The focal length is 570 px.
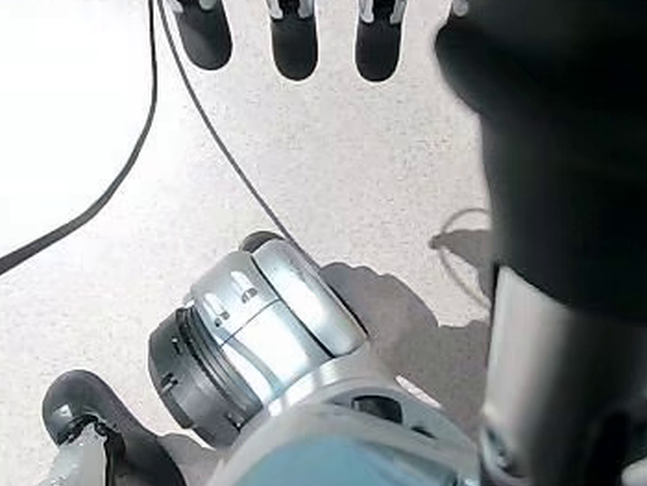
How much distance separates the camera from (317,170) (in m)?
0.655

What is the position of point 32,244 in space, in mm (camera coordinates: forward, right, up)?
(609, -314, -2)

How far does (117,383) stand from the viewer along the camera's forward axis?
62.0 centimetres

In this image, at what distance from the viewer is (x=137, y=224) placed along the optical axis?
0.623 m

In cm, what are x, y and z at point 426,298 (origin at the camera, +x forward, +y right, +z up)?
(66.8, 12.2, -6.6)

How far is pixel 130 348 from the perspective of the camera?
2.043 ft

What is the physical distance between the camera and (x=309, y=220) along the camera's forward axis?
652mm

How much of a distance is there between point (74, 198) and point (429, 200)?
403mm

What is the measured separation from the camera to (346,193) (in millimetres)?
659

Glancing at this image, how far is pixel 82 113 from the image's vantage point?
0.615m

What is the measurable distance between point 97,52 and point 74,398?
0.370 metres

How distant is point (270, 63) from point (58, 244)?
312 mm

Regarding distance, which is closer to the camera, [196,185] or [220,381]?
[220,381]

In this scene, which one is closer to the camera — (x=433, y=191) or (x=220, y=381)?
(x=220, y=381)

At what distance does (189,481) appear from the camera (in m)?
0.625

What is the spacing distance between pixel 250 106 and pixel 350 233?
0.619 feet

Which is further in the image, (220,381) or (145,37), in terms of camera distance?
(145,37)

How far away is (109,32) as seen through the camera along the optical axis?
620mm

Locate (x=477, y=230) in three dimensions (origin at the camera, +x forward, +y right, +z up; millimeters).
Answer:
(679, 187, 16)

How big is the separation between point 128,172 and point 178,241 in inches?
3.66

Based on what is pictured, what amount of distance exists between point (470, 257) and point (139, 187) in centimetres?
39.3
